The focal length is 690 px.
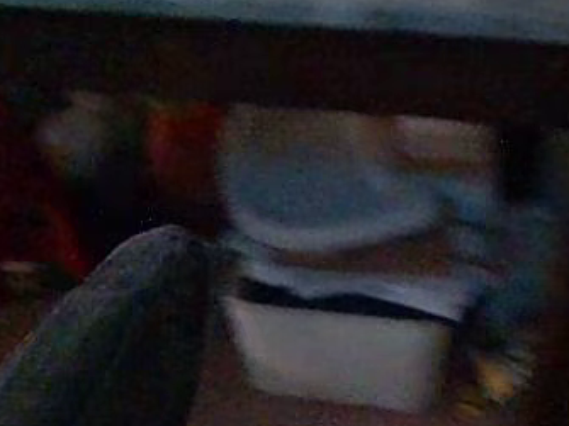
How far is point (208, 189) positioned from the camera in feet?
3.395

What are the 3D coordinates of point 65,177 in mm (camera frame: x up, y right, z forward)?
(47, -290, 970)

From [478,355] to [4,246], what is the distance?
2.303 ft

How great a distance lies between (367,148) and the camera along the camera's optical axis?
97.5cm

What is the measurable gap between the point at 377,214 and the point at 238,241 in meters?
0.182

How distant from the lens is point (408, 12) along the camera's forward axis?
0.418 m

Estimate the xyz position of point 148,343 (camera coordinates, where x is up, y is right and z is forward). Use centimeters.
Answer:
(-1.5, -1.5, 7.9)

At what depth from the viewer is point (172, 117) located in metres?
1.020

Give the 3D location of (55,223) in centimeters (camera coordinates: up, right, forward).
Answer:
(-1.4, -29.9, 95.5)

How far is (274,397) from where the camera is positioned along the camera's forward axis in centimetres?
97.2

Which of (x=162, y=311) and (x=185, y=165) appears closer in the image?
(x=162, y=311)

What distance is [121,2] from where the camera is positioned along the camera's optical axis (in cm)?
46.2

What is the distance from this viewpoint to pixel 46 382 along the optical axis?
0.222 feet

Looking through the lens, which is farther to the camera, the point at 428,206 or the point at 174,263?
the point at 428,206

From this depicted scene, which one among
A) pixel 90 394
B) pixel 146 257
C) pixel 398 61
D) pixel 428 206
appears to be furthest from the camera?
pixel 428 206

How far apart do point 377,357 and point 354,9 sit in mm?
542

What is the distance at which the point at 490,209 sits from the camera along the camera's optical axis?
35.13 inches

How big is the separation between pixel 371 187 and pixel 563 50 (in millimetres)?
510

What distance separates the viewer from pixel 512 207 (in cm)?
89.6

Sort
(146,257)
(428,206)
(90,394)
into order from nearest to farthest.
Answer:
1. (90,394)
2. (146,257)
3. (428,206)

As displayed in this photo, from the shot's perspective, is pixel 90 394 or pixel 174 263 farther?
pixel 174 263
